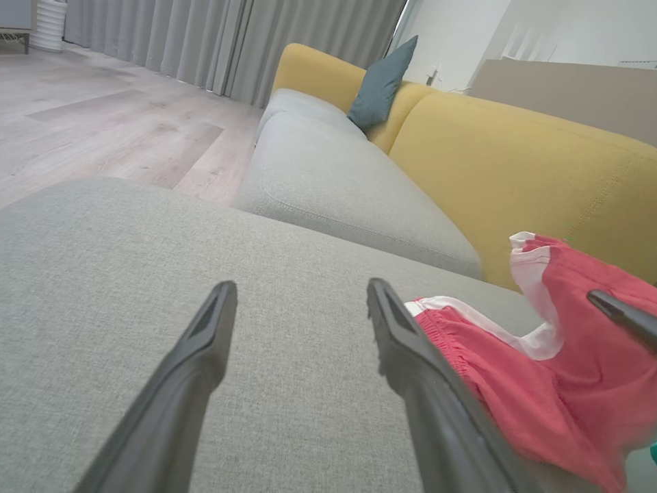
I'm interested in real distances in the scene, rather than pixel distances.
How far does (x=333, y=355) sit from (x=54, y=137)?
1.558m

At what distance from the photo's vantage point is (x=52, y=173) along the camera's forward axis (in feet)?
3.348

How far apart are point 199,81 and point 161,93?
3.069 ft

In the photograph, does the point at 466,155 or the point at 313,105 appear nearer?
the point at 466,155

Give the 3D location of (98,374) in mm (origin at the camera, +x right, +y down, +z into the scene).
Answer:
(-139, 78, 187)

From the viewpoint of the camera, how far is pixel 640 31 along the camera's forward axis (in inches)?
50.84

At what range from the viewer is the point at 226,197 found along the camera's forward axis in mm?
1353

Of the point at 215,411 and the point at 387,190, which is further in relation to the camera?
the point at 387,190

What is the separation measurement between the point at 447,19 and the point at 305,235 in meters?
2.503

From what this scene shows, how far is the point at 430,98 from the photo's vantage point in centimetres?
150.4

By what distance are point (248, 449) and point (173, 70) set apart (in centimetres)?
390.7

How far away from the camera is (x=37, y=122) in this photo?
1308 millimetres

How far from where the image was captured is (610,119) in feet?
3.352

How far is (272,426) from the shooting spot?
0.663 feet

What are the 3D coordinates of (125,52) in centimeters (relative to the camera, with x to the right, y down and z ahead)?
(-197.9, -190.7, 313.0)

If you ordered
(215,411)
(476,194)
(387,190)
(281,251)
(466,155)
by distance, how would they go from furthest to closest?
(466,155) > (476,194) > (387,190) > (281,251) > (215,411)

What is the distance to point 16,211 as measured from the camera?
30.3cm
